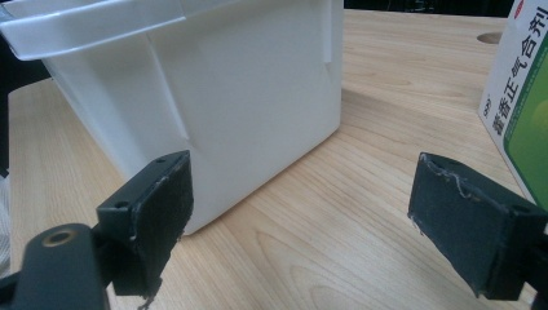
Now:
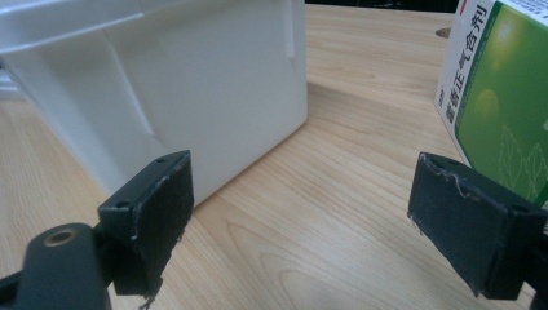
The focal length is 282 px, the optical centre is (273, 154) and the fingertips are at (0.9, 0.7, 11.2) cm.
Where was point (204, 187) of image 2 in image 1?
[234, 194]
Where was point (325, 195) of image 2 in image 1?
[359, 208]
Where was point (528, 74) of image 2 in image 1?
out of view
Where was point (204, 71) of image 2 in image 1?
[241, 75]
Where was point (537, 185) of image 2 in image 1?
out of view
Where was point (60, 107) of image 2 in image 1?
[100, 109]
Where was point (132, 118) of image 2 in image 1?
[168, 121]
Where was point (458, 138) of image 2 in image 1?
[507, 152]
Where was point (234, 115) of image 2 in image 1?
[267, 121]
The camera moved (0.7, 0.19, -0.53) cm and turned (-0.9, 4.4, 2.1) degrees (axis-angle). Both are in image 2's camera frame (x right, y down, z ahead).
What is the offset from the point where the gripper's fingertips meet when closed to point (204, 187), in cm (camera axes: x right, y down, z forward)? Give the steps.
In image 1: (234, 194)
Lens distortion: small
Corrected for the turn = (234, 194) rotated by (0.9, -4.4, -2.1) degrees = (213, 192)
Parallax in x = 213 - 204 = 9 px, too small to triangulate
Depth ≈ 17.9 cm
Right of the camera = (x - centre x) × depth / focal length = (204 - 273) × 17.9 / 282 = -4.4 cm
Down from the camera = (y - centre y) × depth / focal length = (187 - 154) × 17.9 / 282 = 2.1 cm
Offset = (right, down, depth) - fingertips = (-4.4, 2.1, 17.9) - (0.9, 0.7, 11.2) = (-5.3, 1.4, 6.7) cm
Between the fingers? no
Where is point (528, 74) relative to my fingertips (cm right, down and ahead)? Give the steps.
In image 1: out of view, so can't triangulate
Depth ≈ 12.3 cm
Right of the camera = (x - centre x) × depth / focal length = (528 - 273) × 12.3 / 282 = 11.1 cm
Down from the camera = (y - centre y) × depth / focal length = (74 - 154) × 12.3 / 282 = -3.5 cm
Offset = (right, down, depth) - fingertips = (11.1, -3.5, 12.3) - (0.9, 0.7, 11.2) = (10.2, -4.2, 1.1) cm
Between the fingers? no
